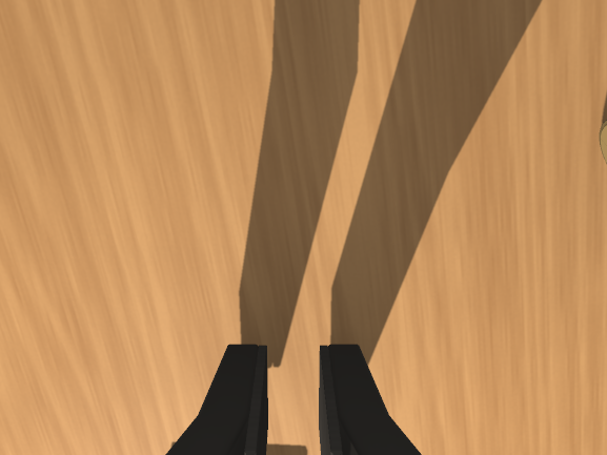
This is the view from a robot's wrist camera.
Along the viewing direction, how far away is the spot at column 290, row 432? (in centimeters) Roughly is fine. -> About 12 centimeters.
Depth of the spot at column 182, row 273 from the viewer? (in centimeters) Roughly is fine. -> About 11 centimeters.
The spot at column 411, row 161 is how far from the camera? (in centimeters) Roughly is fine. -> About 10 centimeters.
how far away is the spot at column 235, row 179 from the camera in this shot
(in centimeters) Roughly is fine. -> About 10 centimeters.
